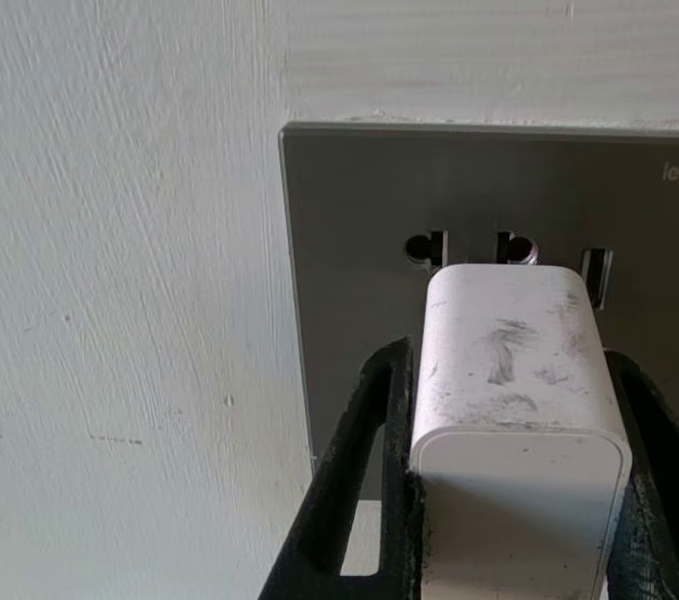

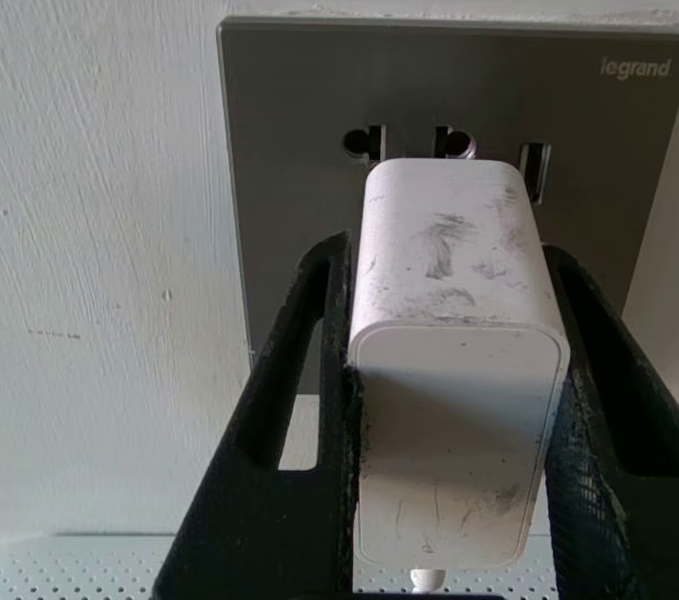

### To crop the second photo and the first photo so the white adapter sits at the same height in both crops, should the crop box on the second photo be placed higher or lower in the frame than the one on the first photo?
higher

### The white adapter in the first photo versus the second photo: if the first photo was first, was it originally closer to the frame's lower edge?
yes

